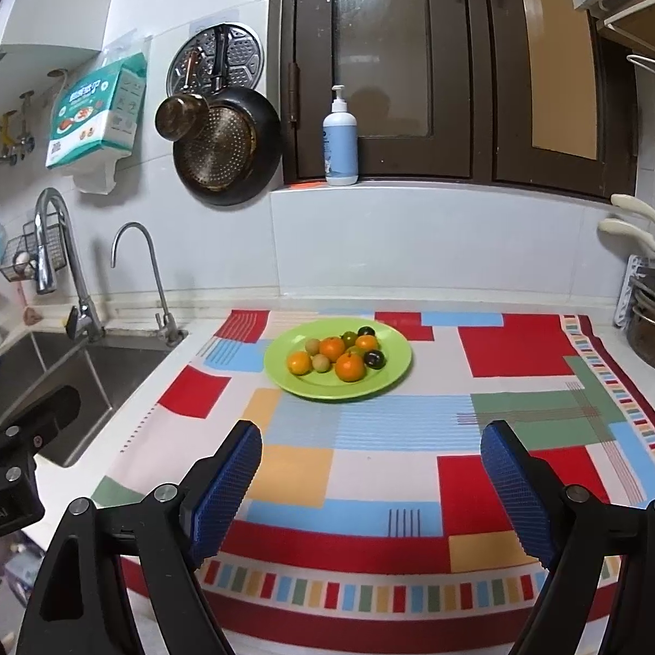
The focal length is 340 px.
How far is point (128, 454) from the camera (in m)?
0.307
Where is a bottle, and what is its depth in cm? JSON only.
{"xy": [340, 125], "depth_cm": 48.9}
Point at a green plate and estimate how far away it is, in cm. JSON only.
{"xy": [322, 387], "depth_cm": 43.6}
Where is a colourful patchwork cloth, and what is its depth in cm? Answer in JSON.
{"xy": [370, 535], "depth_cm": 25.9}
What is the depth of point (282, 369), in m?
0.471
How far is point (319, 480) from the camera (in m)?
0.316
